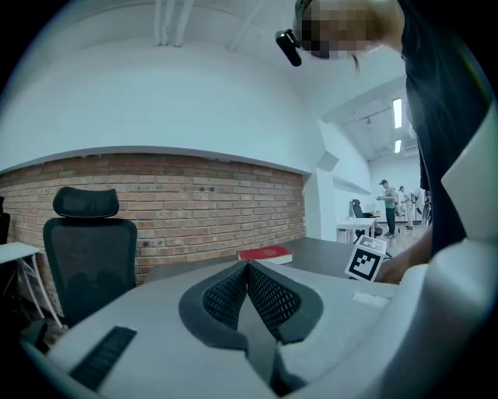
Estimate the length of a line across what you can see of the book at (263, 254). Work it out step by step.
True size ≈ 29.9 cm
Edge pixels: (237, 254), (292, 254)
Apparent size = 292 - 237 = 55 px
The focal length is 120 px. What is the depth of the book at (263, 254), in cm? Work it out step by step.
Distance = focal length * true size / apparent size = 120 * 29.9 / 55 = 65.2 cm
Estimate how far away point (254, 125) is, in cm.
91.5
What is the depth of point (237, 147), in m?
0.821
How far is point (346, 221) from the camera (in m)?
1.675
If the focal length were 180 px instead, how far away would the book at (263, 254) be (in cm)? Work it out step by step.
Distance = focal length * true size / apparent size = 180 * 29.9 / 55 = 97.9 cm
